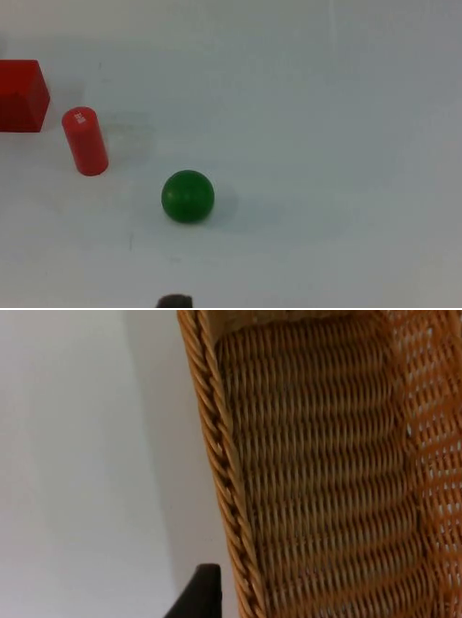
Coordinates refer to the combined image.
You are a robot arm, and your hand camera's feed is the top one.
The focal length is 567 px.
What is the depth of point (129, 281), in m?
0.441
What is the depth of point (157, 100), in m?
0.577
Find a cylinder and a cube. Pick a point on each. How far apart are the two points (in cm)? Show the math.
Cylinder: at (85, 139), depth ≈ 47.5 cm
Cube: at (10, 95), depth ≈ 51.0 cm
Difference across the image ≈ 8.6 cm
Depth difference = 51.0 − 47.5 = 3.5 cm
Distance = √(difference across the image² + depth difference²) = √(8.6² + 3.5²) = 9.3 cm
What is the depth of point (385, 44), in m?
0.632
